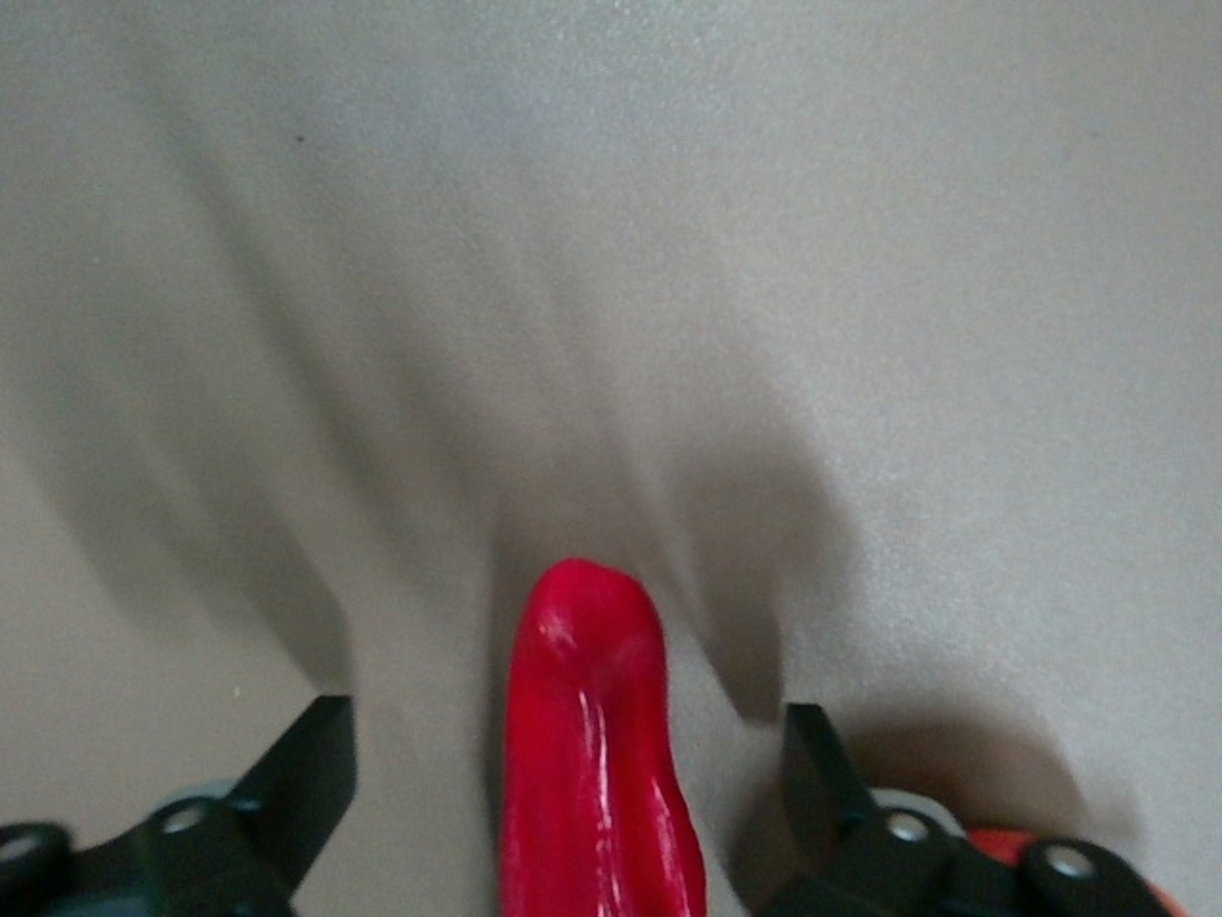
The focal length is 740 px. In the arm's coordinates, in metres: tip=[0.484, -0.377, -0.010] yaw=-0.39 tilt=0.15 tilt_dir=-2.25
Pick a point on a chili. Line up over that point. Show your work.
Chili: pixel (594, 767)
Where the gripper would land: (570, 746)
Offset right in the image ~ 0.008 m
Offset up in the image ~ 0.014 m (as if seen from straight overhead; perspective puts the point's pixel below the landing spot)
Image right, in the arm's axes = (cos(yaw), sin(yaw)) = (cos(-0.39), sin(-0.39)) = (0.925, -0.380)
Image up, in the arm's axes = (-sin(yaw), cos(yaw)) = (0.380, 0.925)
Move = offset right * image right + offset up * image up = 0.008 * (0.925, -0.380) + 0.014 * (0.380, 0.925) = (0.013, 0.010) m
Goal = tip + move = (0.484, -0.377) + (0.013, 0.010) = (0.497, -0.367) m
Length of the move = sqrt(0.013**2 + 0.010**2) = 0.016 m
Lined up already (within 0.02 m)? 0.016 < 0.02, so yes
